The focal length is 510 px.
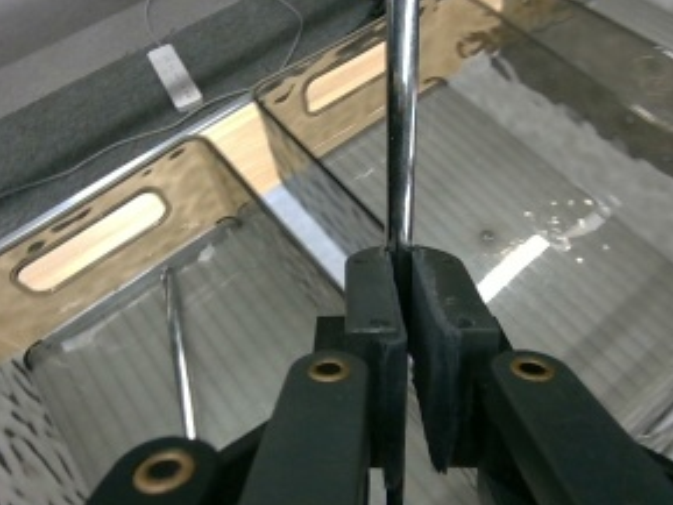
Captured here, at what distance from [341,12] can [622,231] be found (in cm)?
140.6

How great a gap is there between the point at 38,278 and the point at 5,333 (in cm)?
3.9

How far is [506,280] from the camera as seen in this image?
29.6 cm

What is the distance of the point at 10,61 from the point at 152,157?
5.140 feet

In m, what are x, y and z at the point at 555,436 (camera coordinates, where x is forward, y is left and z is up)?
(0.055, -0.024, -0.021)

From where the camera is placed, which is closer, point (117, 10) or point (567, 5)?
point (567, 5)

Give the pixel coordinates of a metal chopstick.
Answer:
(401,103)

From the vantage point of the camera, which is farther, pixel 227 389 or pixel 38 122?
pixel 38 122

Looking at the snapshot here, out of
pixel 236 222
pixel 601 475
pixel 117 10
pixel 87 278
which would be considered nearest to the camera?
pixel 601 475

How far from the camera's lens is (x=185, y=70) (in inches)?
56.07

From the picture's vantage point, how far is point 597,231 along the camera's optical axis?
307 millimetres

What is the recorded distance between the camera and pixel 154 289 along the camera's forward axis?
0.311 metres

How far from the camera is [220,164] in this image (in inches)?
10.73

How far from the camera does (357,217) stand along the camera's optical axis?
25.3 cm

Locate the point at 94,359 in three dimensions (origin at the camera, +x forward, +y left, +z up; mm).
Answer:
(293, 138, -61)

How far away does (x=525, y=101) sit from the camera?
32.3 cm

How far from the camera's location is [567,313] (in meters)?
0.283

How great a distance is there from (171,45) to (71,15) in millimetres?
369
